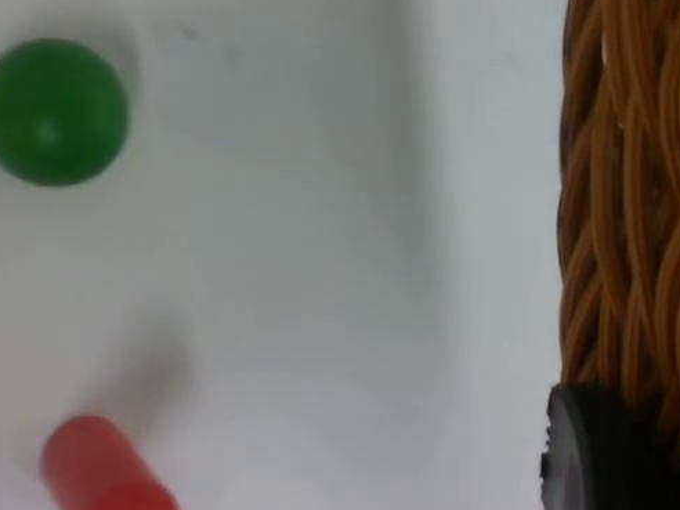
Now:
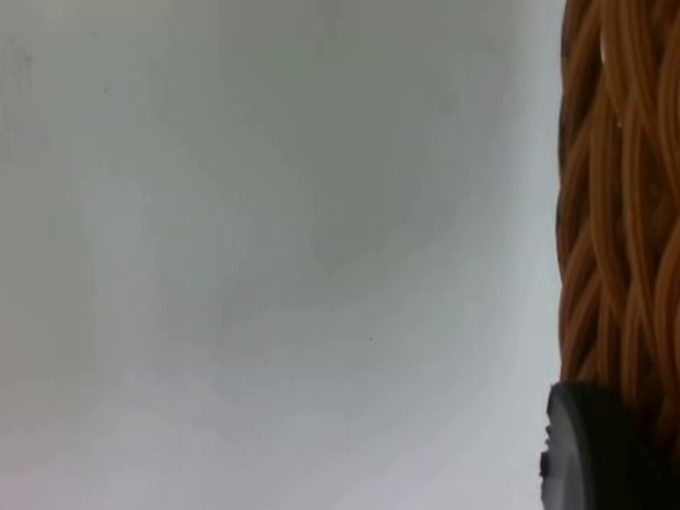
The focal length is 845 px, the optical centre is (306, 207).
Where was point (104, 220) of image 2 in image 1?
[286, 171]
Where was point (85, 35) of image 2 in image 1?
[269, 42]
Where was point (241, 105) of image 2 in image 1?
[375, 88]
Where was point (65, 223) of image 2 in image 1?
[261, 173]
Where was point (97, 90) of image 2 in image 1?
[278, 80]
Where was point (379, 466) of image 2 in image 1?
[498, 374]
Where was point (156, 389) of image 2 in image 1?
[327, 298]
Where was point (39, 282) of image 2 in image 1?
[246, 215]
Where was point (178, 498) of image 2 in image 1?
[347, 384]
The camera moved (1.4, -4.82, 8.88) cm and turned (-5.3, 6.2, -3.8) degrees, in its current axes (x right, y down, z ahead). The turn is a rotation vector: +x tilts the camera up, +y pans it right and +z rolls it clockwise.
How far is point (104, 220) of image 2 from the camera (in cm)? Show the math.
Same point in image 1: (286, 171)
Lens distortion: small
Without the rotation = (286, 171) rotated by (5.3, -6.2, 3.8) degrees = (198, 87)
Parallax in y = 87 - 220 = -133 px
Pixels from centre = 87 - 207 = -120 px
Depth = (focal length * move down - pixels from centre * move ahead) / parallax = (845 * (-4.82) - (-120) * 8.88) / (-133) = (-4072.9 - (-1065.6)) / (-133) = -3007.3 / (-133) = 22.6 cm
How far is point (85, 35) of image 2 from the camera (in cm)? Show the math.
Same point in image 1: (269, 42)
Lens distortion: small
Without the rotation = (269, 42) rotated by (5.3, -6.2, 3.8) degrees = (189, -48)
Parallax in x = 189 - 85 = 104 px
Pixels from centre = 189 - 306 = -117 px
Depth = (focal length * move right - pixels from centre * move ahead) / parallax = (845 * 1.4 - (-117) * 8.88) / 104 = (1183 - (-1038.96)) / 104 = 2221.96 / 104 = 21.4 cm
